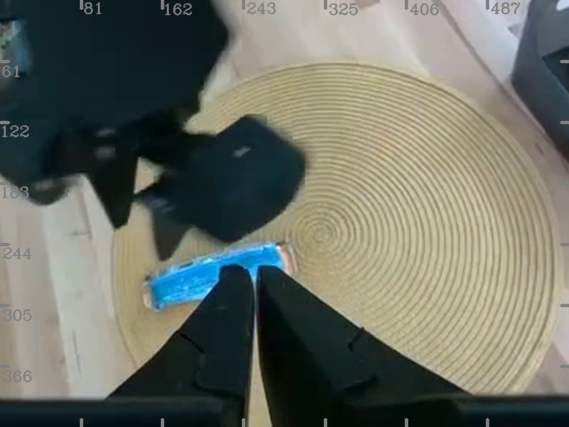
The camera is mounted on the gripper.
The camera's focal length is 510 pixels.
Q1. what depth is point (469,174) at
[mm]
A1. The depth is 458 mm.

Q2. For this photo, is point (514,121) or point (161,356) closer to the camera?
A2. Point (161,356) is nearer.

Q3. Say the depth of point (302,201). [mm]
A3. Looks like 462 mm.

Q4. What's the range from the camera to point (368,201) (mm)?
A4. It's 457 mm away.

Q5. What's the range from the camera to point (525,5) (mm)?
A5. Approximately 522 mm.

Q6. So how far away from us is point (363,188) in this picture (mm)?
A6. 462 mm or so.

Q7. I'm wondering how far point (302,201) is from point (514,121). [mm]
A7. Just about 195 mm.

